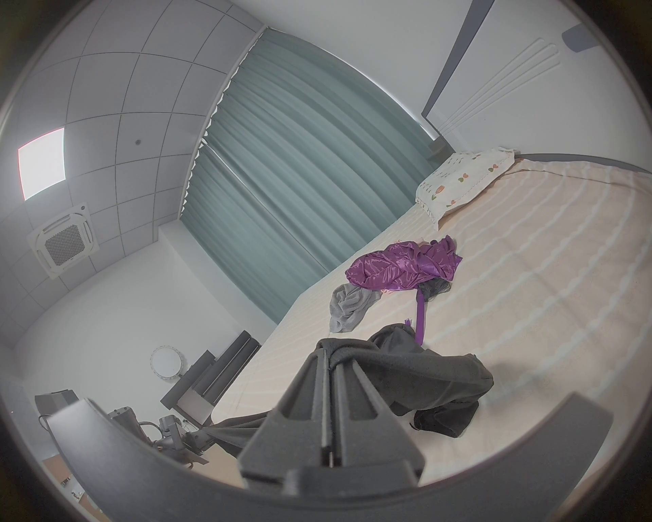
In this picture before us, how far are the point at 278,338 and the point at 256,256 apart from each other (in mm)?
1520

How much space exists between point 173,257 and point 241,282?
4.474ft

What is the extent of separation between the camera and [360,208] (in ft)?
5.41

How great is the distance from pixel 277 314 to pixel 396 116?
3.05m

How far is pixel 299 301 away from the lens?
1697 millimetres

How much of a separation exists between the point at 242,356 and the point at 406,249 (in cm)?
279.2

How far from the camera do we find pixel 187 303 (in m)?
2.43

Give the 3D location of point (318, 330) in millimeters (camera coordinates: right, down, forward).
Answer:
(-33, 313, 766)

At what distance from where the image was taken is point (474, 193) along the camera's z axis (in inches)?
20.13

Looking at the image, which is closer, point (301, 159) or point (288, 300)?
point (301, 159)

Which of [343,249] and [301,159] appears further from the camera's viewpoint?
[343,249]

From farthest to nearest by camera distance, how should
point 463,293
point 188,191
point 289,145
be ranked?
1. point 188,191
2. point 289,145
3. point 463,293

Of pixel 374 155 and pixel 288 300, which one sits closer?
pixel 374 155

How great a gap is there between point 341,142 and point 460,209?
128.2 cm

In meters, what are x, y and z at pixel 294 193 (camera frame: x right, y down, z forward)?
(-0.326, -0.719, 1.794)

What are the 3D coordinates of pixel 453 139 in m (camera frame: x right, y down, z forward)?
(0.760, -0.725, 0.768)

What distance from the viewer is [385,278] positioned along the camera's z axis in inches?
22.46

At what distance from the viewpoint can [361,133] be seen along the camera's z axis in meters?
1.33

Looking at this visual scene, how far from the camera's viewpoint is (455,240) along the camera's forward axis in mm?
469

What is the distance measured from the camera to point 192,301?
249.8cm

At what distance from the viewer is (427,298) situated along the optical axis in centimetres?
38.7

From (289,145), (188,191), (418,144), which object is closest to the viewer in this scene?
(418,144)

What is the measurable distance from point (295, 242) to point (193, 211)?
201.8 centimetres
